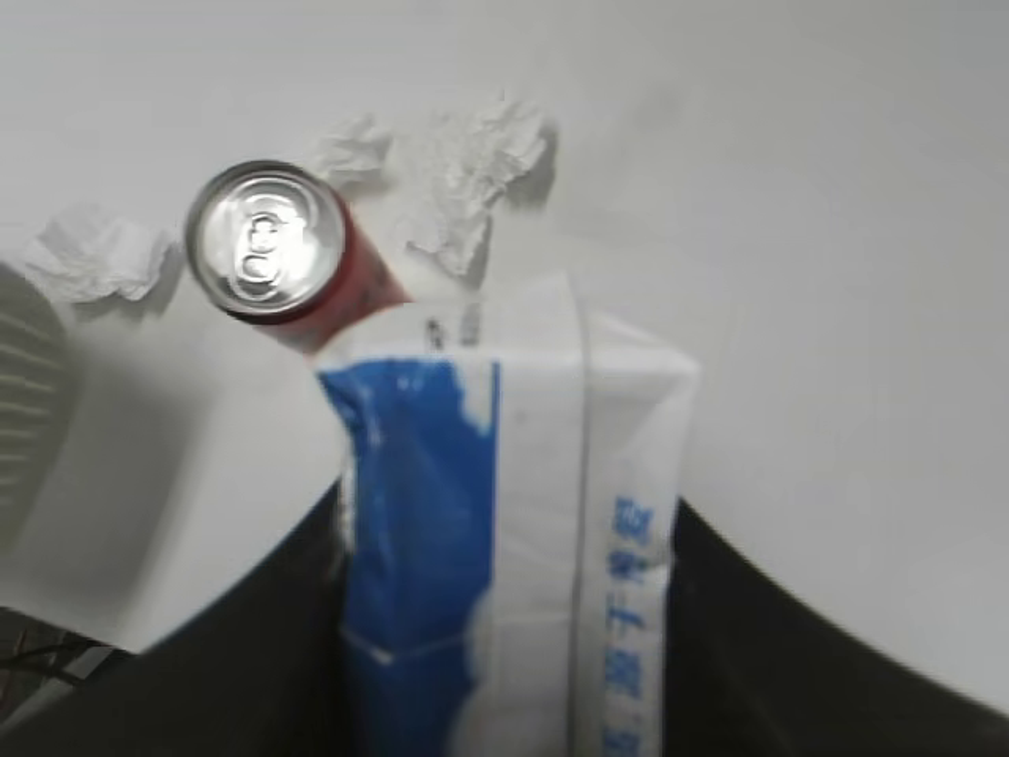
**Suppose I mirror this picture across its horizontal axis. Would the tissue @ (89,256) then appear on the right or left?**
left

**Someone facing the camera is told to glance toward the tissue. With 12 o'clock straight ahead, should they glance nearer 9 o'clock or 3 o'clock?**
3 o'clock

